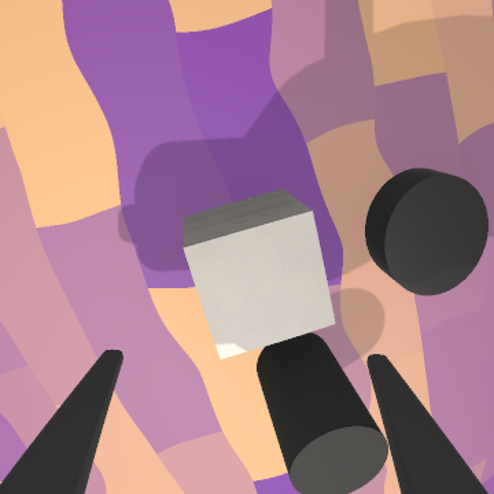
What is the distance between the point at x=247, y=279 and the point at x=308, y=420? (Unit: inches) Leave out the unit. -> 2.1
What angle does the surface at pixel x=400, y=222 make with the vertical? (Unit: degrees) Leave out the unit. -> 90
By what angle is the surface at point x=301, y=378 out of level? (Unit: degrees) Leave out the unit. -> 90
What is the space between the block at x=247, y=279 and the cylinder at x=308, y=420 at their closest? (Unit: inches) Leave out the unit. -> 0.9
